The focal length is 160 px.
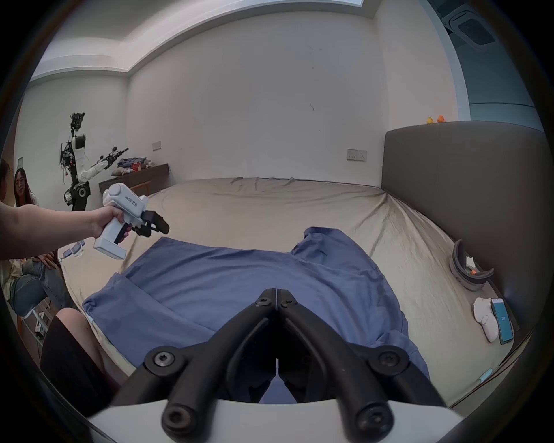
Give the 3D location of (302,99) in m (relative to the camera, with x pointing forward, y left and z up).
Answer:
(1.096, -0.212, 1.003)

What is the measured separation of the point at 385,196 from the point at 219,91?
5.469 feet

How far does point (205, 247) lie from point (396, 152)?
1.269 m

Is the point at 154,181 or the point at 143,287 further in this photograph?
the point at 154,181

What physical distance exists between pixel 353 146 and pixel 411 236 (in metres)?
0.980

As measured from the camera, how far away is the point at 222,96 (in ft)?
3.870

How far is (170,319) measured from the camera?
0.744ft

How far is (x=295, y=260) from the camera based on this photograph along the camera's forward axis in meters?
0.400

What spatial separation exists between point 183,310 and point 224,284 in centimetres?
10.7

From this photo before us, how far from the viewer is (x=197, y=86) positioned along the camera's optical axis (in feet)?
3.785

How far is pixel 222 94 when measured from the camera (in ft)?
3.836

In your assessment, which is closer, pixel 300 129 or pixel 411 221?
pixel 411 221

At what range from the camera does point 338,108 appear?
3.497ft

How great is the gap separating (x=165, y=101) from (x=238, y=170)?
4.259 feet

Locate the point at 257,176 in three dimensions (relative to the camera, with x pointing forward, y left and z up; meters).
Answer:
(1.455, 0.181, 0.411)

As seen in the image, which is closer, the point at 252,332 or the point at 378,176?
the point at 252,332

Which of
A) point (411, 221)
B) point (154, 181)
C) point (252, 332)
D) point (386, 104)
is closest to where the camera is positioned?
point (252, 332)

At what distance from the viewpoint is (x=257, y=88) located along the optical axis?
1.112 m

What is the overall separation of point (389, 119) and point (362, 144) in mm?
350

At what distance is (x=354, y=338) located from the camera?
0.669ft

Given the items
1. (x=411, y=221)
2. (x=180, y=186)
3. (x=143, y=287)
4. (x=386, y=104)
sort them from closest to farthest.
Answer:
(x=143, y=287)
(x=411, y=221)
(x=386, y=104)
(x=180, y=186)

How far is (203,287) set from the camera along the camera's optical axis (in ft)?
1.037

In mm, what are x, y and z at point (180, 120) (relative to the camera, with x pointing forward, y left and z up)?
(1336, 1033, 1079)
